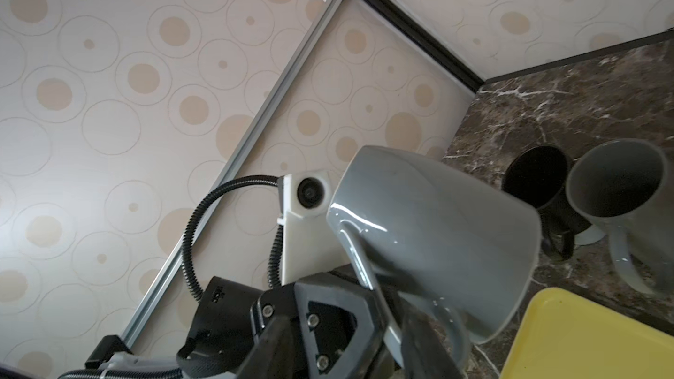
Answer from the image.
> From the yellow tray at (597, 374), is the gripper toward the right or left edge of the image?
left
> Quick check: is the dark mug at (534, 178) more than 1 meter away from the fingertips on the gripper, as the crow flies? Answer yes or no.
no
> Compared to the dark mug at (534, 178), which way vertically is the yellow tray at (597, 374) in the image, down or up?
down
